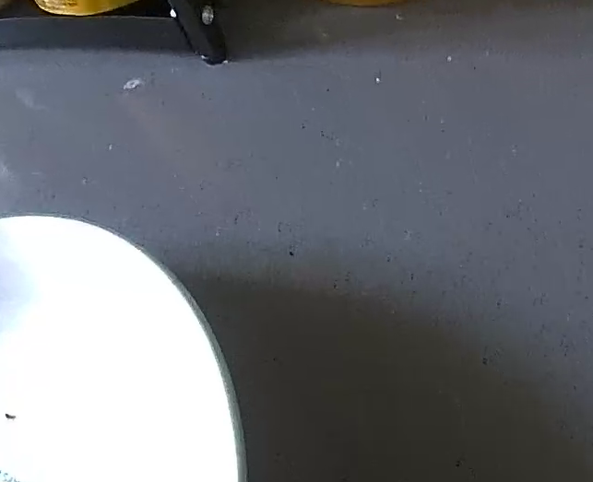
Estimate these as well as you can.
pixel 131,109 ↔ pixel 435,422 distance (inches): 7.0
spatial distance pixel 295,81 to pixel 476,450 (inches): 6.1
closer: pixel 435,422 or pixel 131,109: pixel 435,422
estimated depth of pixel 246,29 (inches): 11.3
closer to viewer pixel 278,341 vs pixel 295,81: pixel 278,341
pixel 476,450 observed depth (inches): 7.4
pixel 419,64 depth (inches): 10.2
